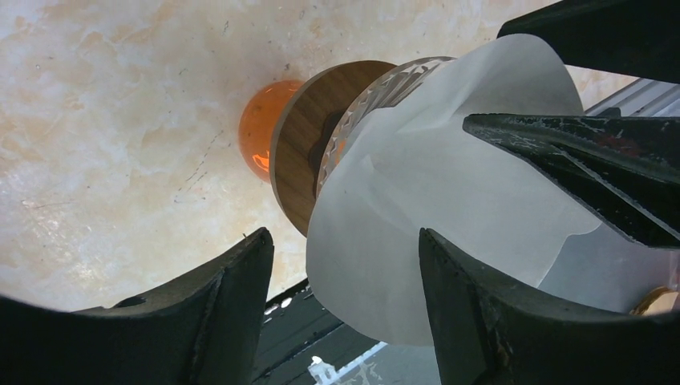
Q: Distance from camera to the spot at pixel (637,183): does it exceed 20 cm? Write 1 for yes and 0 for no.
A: 0
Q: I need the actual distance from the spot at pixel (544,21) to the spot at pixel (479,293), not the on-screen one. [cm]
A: Around 10.2 cm.
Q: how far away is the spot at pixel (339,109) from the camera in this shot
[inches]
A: Around 6.2 in.
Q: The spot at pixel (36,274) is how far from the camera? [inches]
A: Around 9.7 in.
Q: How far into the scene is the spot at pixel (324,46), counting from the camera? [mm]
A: Around 293 mm.
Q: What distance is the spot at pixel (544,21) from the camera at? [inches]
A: Around 4.8 in.
